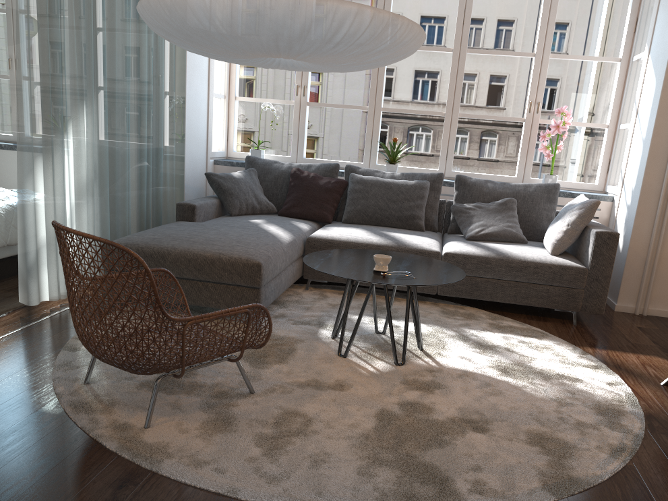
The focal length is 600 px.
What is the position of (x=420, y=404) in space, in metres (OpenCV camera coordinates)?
(0.37, 0.67, 2.54)

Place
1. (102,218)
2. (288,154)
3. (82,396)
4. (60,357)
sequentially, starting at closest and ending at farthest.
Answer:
(82,396) < (60,357) < (102,218) < (288,154)

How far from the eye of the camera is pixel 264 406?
7.89 feet

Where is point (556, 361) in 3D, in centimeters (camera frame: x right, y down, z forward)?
(122, 60, 322)

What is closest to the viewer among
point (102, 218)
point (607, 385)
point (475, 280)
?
point (607, 385)

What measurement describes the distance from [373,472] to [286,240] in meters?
2.16

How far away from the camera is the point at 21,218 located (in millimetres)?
3038

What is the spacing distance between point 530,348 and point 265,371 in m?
1.59

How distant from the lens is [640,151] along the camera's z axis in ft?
14.6

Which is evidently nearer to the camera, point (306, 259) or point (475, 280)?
point (306, 259)

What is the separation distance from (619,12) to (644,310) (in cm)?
5288

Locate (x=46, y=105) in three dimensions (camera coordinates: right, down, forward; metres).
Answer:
(-1.49, -0.75, 3.17)

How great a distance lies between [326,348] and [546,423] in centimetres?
117

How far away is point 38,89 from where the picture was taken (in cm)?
310

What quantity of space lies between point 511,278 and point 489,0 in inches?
2276

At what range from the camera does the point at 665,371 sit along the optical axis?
3.22m

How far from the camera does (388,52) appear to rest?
297cm

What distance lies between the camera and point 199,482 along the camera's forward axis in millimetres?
1839

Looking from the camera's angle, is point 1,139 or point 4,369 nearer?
point 4,369

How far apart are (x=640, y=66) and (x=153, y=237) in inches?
973

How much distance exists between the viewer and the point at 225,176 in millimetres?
4794

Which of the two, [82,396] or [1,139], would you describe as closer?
[82,396]

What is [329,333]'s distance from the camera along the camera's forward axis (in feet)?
11.1
